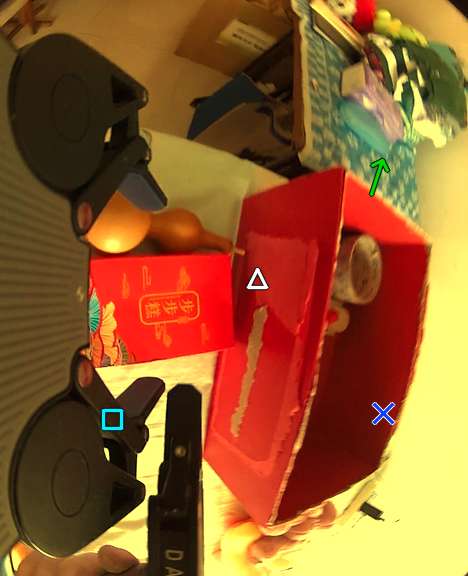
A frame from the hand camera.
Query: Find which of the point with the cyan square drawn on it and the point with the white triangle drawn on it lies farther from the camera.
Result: The point with the white triangle drawn on it
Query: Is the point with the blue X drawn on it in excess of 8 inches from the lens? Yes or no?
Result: Yes
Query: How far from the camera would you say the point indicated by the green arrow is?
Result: 16.7 inches
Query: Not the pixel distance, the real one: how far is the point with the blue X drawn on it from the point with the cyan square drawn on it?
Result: 12.3 inches
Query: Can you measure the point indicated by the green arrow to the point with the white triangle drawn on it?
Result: 17.1 inches
